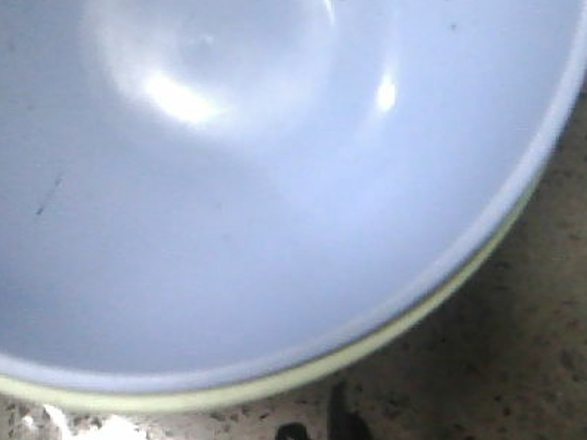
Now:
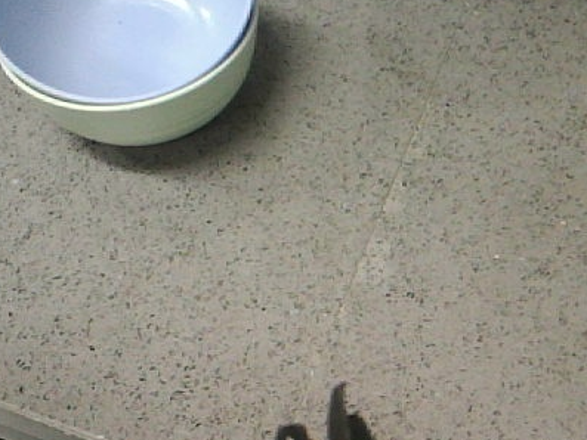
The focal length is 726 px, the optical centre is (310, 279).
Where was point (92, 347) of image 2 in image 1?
out of view
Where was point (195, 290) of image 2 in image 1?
out of view
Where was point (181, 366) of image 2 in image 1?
out of view
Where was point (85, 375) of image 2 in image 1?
out of view
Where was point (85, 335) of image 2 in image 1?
out of view
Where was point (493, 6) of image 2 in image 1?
out of view
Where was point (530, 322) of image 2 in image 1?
out of view
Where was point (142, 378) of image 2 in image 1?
out of view
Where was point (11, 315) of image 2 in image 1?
out of view
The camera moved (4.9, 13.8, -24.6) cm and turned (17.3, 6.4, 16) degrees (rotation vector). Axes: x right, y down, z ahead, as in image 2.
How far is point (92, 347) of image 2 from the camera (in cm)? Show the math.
Match in image 1: out of view, so can't triangulate
Depth by eye ≈ 33.6 cm
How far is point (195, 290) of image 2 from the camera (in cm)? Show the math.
Match in image 1: out of view, so can't triangulate
Depth by eye ≈ 34.9 cm
